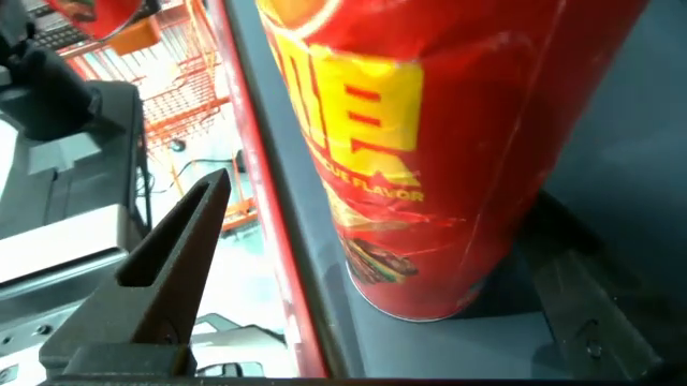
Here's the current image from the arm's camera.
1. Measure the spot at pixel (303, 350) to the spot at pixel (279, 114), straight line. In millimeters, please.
161 mm
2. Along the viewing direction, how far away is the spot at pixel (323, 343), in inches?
6.6 in
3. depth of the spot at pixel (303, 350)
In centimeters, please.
16.9 cm
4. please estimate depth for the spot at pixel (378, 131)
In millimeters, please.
60 mm
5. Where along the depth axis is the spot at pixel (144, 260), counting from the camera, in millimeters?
86 mm
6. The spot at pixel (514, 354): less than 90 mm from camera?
nope
